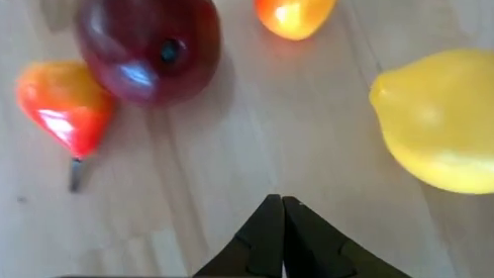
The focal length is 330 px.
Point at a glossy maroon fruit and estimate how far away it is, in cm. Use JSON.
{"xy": [149, 35], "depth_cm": 9.3}
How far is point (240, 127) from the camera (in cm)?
13.0
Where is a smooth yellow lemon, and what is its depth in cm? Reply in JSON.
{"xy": [476, 118], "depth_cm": 8.7}
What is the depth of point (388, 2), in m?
0.133
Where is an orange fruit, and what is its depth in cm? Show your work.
Location: (296, 2)
Opposite edges: (255, 8), (333, 8)
Size in the image = 333 - 255 = 78 px
Real size ≈ 2.8 cm
Distance from the camera = focal length · real size / size in the image = 330 · 2.8 / 78 = 11.8 cm
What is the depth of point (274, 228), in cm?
8.0
